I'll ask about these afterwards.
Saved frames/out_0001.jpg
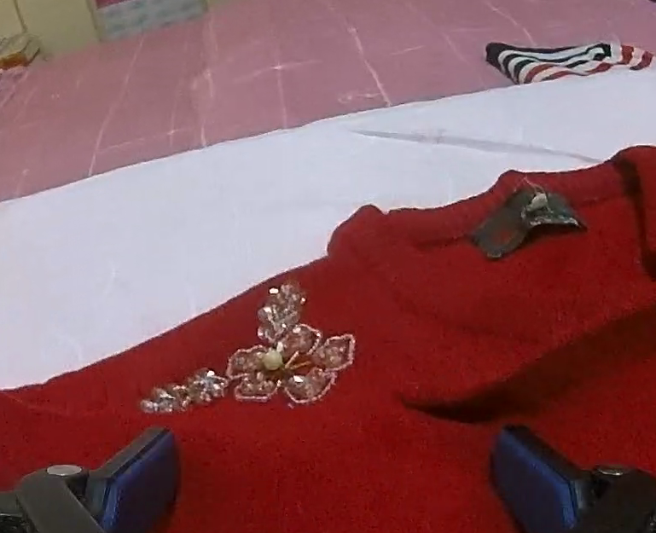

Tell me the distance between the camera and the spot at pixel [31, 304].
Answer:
approximately 0.236 m
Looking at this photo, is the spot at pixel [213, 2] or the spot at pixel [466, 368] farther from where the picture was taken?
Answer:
the spot at pixel [213, 2]
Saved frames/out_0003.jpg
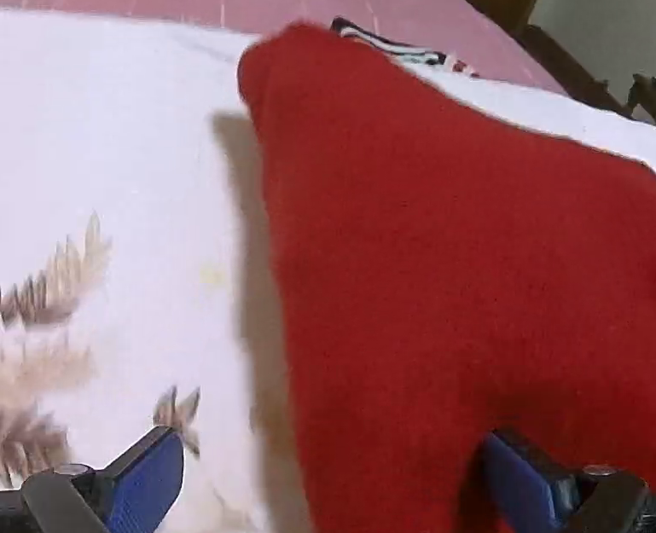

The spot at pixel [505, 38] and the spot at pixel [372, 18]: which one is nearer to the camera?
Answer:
the spot at pixel [372, 18]
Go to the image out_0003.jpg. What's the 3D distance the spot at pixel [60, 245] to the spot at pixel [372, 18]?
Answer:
approximately 1.043 m
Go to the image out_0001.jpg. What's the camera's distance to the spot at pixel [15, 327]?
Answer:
approximately 0.227 m
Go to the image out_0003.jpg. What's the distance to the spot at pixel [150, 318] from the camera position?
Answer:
approximately 0.203 m
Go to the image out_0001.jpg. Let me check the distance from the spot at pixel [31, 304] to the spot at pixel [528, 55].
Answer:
approximately 0.874 m
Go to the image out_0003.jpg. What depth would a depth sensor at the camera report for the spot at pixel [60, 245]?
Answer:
approximately 0.215 m
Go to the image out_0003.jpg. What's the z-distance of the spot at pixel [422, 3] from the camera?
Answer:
approximately 1.323 m
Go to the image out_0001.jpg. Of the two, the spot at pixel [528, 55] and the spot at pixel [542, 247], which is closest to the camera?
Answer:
the spot at pixel [542, 247]
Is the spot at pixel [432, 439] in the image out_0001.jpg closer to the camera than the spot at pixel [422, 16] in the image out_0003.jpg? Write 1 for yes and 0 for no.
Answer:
1
